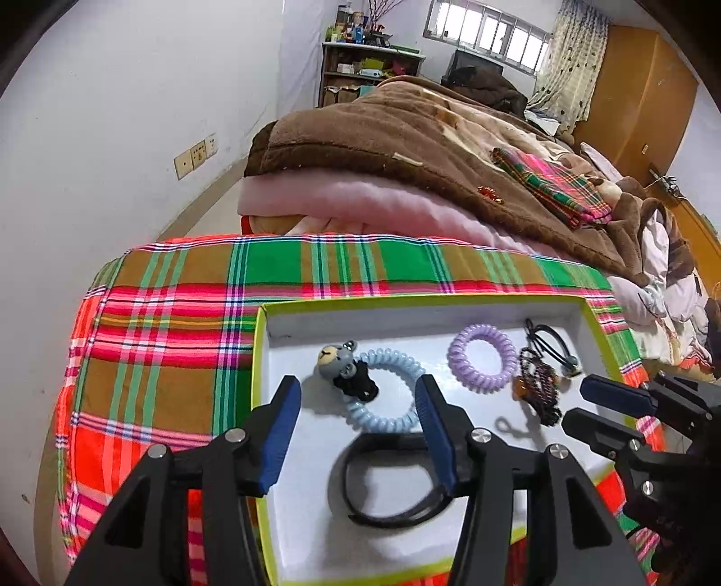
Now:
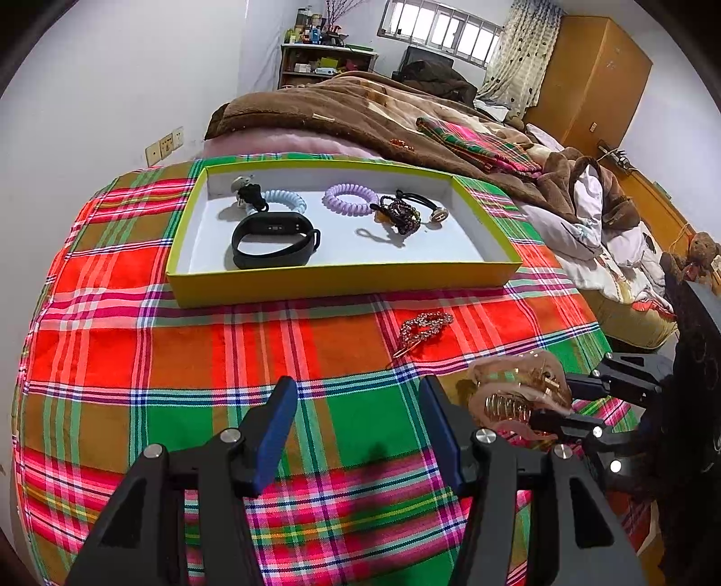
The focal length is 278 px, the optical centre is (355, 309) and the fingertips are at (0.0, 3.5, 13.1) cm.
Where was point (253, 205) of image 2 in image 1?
[358, 398]
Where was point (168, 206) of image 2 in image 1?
[205, 352]
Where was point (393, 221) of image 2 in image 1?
[532, 398]
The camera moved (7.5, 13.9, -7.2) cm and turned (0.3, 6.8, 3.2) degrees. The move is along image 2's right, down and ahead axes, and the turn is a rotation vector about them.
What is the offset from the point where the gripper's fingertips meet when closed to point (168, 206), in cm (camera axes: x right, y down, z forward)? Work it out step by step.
Match in image 1: (205, 352)
Lens distortion: too large to triangulate
Depth ≈ 22.0 cm
Right of the camera ≈ -18.9 cm
Down from the camera ≈ -10.4 cm
From the fingertips = (right, down, depth) − fingertips = (-18.9, -10.4, 22.0) − (0.0, 3.5, 13.1) = (-18.9, -13.9, 8.9) cm
Would the fingertips close on that exact spot? no
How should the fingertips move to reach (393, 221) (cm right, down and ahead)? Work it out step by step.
Match in image 1: (532, 398)
Lens distortion: too large to triangulate
Depth ≈ 24.2 cm
Right of the camera ≈ 3.4 cm
Down from the camera ≈ -8.0 cm
From the fingertips = (right, down, depth) − fingertips = (3.4, -8.0, 24.2) − (0.0, 3.5, 13.1) = (3.4, -11.5, 11.1) cm
Would the fingertips close on that exact spot? no
